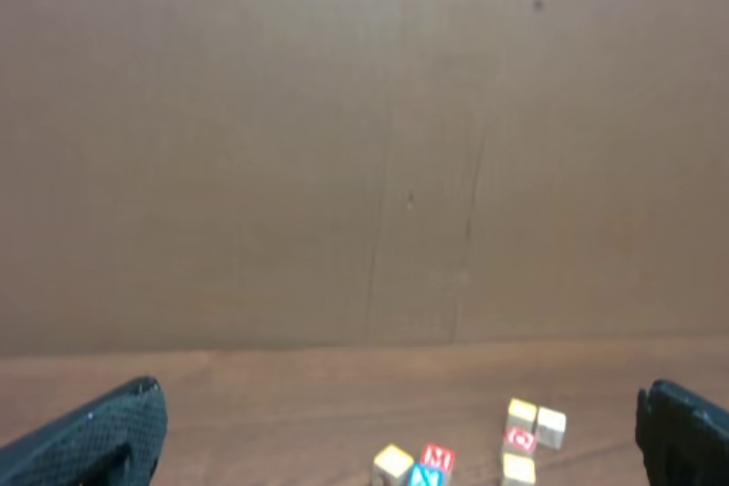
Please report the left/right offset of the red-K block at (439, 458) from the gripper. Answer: 0.042 m to the right.
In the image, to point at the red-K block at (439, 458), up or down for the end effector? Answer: Down.
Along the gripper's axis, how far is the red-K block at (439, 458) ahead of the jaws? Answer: Approximately 0.249 m.
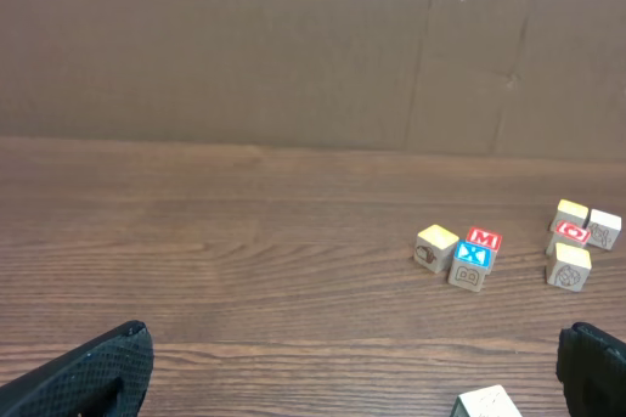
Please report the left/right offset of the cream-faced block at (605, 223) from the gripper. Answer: 0.279 m to the right.
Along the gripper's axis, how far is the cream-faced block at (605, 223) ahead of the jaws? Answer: Approximately 0.308 m.
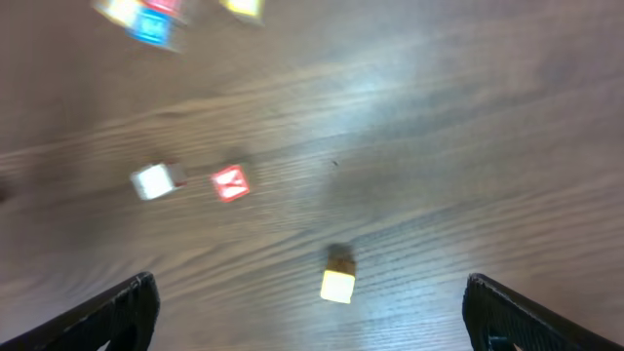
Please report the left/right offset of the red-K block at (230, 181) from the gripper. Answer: 0.079 m to the left.
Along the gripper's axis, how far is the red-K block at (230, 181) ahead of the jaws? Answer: Approximately 0.210 m.
